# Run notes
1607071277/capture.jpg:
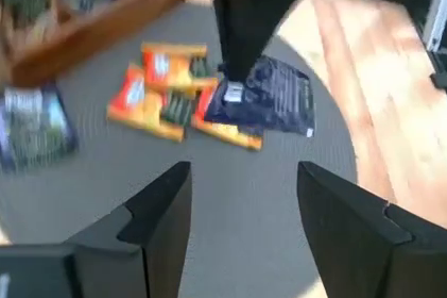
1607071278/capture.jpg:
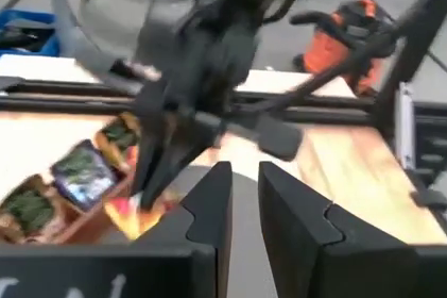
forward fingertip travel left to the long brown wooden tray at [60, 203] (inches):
9.1
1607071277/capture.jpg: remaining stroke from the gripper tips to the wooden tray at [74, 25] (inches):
9.0
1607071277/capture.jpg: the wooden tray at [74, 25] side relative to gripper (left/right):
left
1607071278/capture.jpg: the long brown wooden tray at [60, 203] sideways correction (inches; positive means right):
-7.3
